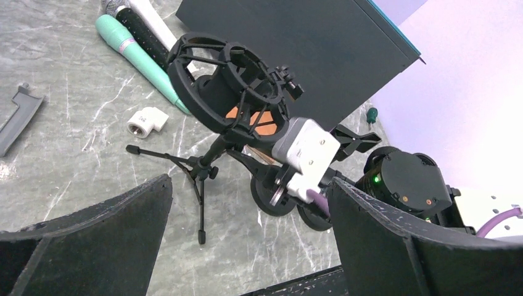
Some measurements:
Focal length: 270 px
- Relative to the gripper, how far over to the left or right is the grey bracket (centimeters)?
- 33.6 centimetres to the left
- How far does the TCP still need to travel forward to reach the level of the grey bracket (centimeters)?
- 21.1 centimetres
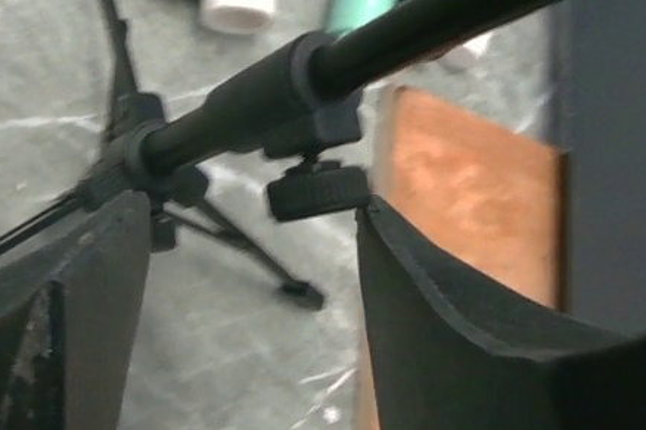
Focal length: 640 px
- Relative to the gripper, how far over to the left or right is the small tripod stand near column 134, row 108 (centimeters)?
- 4.0 centimetres to the left
- How far does the TCP still need to travel forward to reach the level of the small tripod stand near column 134, row 108 (centimeters)?
- 5.7 centimetres
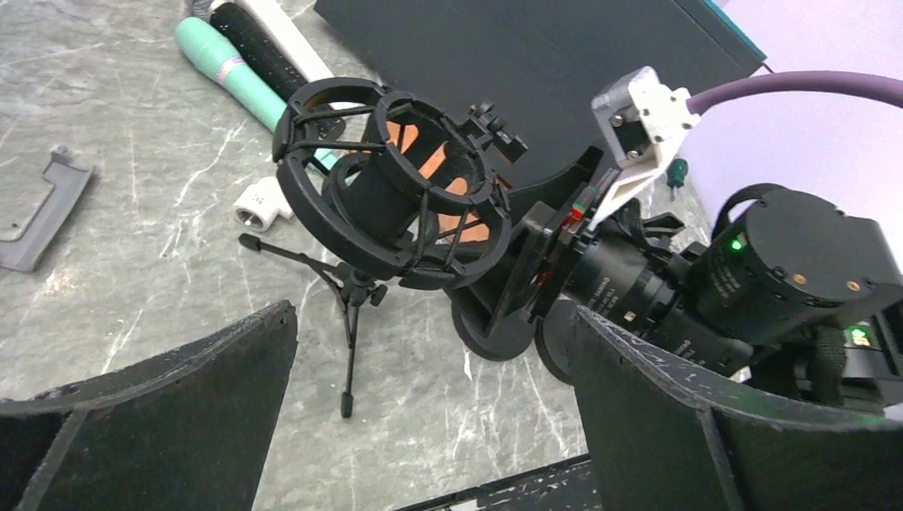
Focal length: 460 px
- Relative to the gripper, how far over to the left or right is the small black tripod stand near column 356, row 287 (centimeters)?
- 8.2 centimetres to the left
- How far does the TCP still need to travel forward to reach the level of the grey bracket (centimeters)?
- 14.8 centimetres
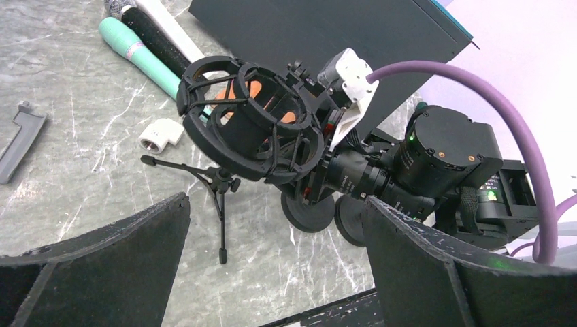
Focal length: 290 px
- Relative to the gripper, how far over to the left or right is the grey bracket (centimeters)?
- 34.4 centimetres to the left
- How far does the TCP still need to travel forward to reach the level of the grey bracket (centimeters)?
- 20.9 centimetres
